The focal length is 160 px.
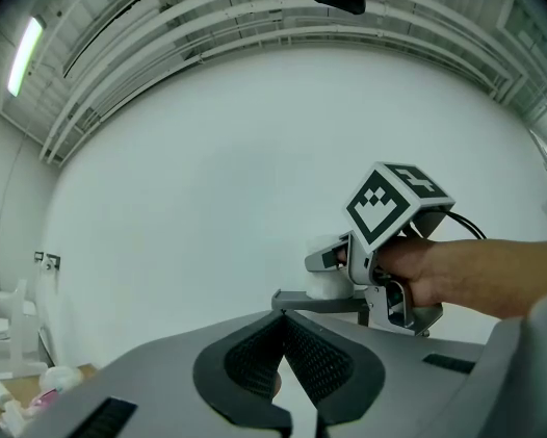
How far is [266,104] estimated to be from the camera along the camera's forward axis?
54.3 cm

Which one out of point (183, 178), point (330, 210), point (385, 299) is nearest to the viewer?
point (385, 299)

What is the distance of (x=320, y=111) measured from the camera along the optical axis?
1.574 ft

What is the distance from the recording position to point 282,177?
0.396m

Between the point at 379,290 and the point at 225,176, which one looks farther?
the point at 225,176

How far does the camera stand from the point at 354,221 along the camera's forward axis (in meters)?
0.140

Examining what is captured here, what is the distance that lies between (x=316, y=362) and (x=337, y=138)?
502 mm

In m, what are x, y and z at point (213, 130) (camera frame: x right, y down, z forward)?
(-0.222, -0.331, 0.535)

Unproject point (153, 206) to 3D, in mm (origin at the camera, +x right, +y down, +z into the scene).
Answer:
(-402, -49, 460)

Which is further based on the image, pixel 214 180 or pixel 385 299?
pixel 214 180

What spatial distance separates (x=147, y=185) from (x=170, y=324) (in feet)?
1.605

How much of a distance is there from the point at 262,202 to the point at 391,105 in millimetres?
646

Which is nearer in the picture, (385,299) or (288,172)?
(385,299)

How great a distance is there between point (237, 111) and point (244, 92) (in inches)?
6.83

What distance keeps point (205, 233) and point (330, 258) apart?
1.027 feet

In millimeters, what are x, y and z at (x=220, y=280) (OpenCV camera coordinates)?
(-121, 138, 332)

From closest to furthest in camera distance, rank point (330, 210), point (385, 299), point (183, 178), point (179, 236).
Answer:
point (385, 299) → point (330, 210) → point (179, 236) → point (183, 178)

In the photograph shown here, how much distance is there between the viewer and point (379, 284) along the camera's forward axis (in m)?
0.127

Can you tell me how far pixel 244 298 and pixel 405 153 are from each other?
1.930 ft

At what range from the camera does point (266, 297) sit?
0.302 metres

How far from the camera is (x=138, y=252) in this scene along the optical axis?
16.16 inches

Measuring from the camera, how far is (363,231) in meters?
0.127

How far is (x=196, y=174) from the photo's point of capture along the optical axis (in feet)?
1.525
